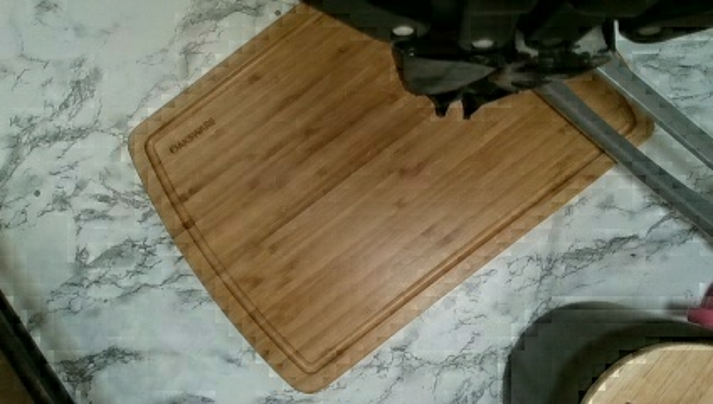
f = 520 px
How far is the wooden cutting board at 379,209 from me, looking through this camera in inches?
18.3 inches
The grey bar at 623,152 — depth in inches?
17.3 inches
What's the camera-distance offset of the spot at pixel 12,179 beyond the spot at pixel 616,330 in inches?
5.7 inches
